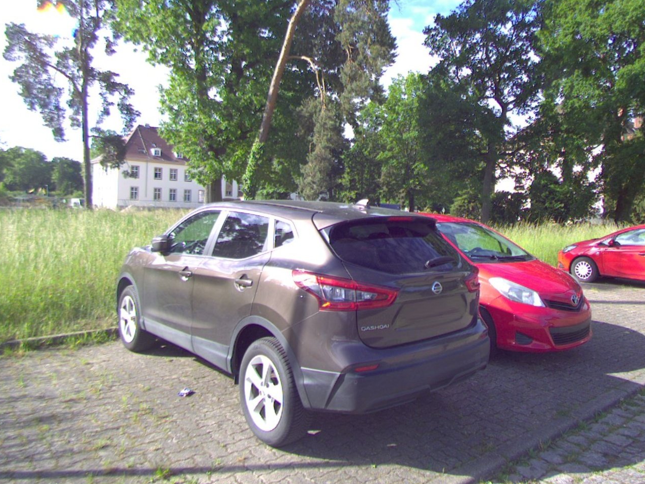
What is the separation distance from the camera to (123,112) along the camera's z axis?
42341mm

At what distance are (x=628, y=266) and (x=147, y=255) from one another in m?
10.4

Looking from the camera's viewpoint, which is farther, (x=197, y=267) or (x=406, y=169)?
(x=406, y=169)

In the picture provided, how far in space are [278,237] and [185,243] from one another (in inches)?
60.9

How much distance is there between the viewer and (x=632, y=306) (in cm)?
846

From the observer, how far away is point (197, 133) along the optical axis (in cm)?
3015

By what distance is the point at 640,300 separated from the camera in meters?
9.23

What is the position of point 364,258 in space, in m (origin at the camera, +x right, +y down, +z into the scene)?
(0.27, 0.10, 3.22)

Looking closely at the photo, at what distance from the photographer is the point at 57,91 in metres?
41.2

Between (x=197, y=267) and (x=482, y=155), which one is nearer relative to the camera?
(x=197, y=267)

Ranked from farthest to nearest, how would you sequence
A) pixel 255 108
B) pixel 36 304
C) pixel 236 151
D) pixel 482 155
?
pixel 482 155 → pixel 255 108 → pixel 236 151 → pixel 36 304

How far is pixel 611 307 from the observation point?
8.41 m

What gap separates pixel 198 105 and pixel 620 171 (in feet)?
97.1

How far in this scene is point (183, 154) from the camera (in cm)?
3196

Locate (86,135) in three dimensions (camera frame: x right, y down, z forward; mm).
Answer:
(-18916, -8204, 40654)

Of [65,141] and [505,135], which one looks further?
[65,141]

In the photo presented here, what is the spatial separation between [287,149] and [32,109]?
24.3 meters

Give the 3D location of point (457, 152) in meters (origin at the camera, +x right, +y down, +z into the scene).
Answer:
(9.62, -6.13, 34.98)

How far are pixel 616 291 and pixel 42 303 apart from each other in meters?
10.1

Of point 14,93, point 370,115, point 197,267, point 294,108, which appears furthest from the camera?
point 370,115

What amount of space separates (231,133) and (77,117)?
21247mm

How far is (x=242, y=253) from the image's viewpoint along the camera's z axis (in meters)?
4.14

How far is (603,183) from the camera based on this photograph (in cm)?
3775
